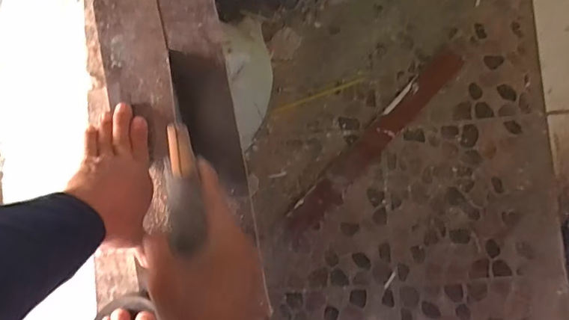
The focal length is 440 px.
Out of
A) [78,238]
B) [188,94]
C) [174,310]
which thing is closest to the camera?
[174,310]

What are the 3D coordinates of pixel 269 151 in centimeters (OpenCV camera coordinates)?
(-3.3, -1.9, 99.8)

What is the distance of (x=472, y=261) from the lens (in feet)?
3.076

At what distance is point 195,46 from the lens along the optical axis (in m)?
0.524

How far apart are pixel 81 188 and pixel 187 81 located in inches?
7.23

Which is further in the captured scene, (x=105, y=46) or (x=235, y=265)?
(x=105, y=46)

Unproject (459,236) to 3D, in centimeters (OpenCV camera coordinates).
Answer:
(37.2, 16.3, 94.4)

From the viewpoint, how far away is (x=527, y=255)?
91.9 centimetres

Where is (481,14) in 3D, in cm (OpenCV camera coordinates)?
(43.9, -32.4, 98.7)

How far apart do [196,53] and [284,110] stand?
483mm

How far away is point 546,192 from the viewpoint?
92.5 centimetres

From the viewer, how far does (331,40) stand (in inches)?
39.55

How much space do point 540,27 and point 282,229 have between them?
709 mm

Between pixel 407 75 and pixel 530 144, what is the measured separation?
29.5cm

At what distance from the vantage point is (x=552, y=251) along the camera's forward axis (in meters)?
0.909

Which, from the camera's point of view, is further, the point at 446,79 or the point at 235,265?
the point at 446,79

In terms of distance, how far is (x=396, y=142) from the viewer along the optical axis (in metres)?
0.961

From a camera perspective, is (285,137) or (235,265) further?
(285,137)

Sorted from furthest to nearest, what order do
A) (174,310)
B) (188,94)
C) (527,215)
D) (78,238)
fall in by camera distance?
(527,215)
(188,94)
(78,238)
(174,310)

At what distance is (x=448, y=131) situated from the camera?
0.964 meters

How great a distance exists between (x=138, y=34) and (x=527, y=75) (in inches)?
32.04

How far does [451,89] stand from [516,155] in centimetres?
19.4

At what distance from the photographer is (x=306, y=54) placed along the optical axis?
1.004 metres
